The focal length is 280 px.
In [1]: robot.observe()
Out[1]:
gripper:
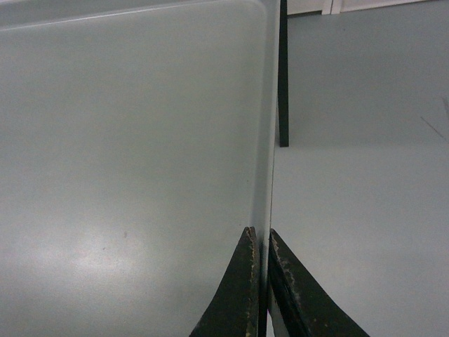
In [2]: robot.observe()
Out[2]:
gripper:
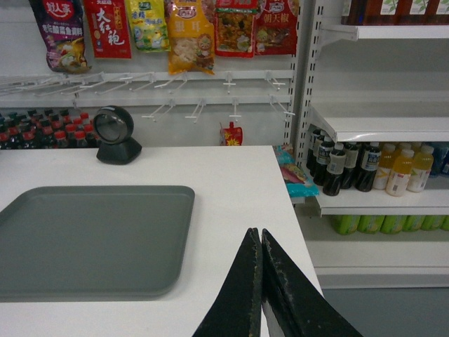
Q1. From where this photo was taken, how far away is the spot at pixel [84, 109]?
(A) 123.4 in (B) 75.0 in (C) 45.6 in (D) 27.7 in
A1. (C) 45.6 in

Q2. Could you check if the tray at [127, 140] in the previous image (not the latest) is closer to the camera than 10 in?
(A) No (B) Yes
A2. (B) Yes

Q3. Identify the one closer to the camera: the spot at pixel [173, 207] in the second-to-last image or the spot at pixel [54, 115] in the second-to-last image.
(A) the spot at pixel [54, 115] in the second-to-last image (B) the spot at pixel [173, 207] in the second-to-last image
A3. (B) the spot at pixel [173, 207] in the second-to-last image

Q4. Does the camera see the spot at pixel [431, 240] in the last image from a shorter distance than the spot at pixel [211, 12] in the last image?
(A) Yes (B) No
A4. (B) No

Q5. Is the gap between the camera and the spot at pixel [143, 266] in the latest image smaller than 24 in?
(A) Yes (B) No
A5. (A) Yes

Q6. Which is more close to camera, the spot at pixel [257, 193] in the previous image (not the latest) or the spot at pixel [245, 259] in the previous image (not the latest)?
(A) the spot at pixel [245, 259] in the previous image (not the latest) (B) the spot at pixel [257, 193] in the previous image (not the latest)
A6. (A) the spot at pixel [245, 259] in the previous image (not the latest)

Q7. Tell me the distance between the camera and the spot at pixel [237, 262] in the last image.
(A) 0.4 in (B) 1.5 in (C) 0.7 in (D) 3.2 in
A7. (D) 3.2 in

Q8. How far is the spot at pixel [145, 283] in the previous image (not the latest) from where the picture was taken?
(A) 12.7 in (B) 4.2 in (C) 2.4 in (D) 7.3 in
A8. (B) 4.2 in

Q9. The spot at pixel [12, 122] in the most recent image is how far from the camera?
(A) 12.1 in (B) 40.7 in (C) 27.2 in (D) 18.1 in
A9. (B) 40.7 in

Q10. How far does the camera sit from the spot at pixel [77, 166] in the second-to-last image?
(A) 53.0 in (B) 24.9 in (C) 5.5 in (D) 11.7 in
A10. (C) 5.5 in

